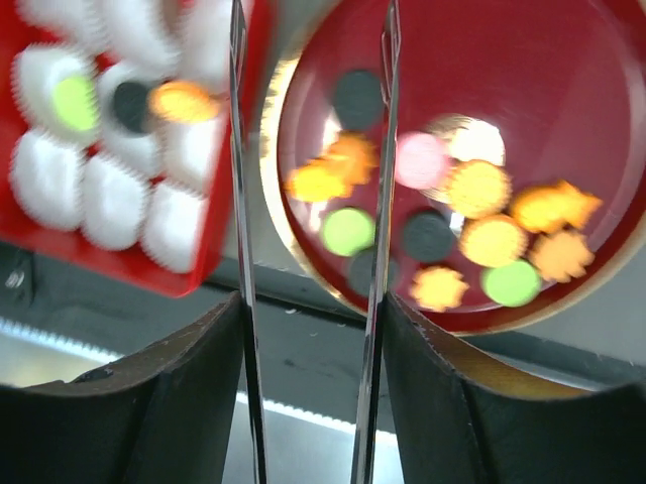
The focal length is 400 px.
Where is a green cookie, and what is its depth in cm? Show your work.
Pixel: (512, 284)
Edge pixels: (486, 292), (539, 277)
Apparent size = √((539 - 486)² + (292 - 277)²) = 55 px
Actual size ≈ 4.5 cm
Distance from the camera = focal length · actual size / apparent size = 400 · 4.5 / 55 = 32.7 cm
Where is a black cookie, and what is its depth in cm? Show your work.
Pixel: (357, 103)
Edge pixels: (357, 70), (357, 130)
Apparent size = 130 - 70 = 60 px
Actual size ≈ 4.5 cm
Distance from the camera = focal length · actual size / apparent size = 400 · 4.5 / 60 = 30.0 cm
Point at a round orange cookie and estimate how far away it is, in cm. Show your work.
Pixel: (492, 241)
Edge pixels: (460, 240), (527, 240)
Apparent size = 527 - 460 = 67 px
Actual size ≈ 5.3 cm
Distance from the camera = focal length · actual size / apparent size = 400 · 5.3 / 67 = 31.6 cm
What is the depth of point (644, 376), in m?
0.380
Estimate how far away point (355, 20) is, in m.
0.299
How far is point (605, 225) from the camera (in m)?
0.320
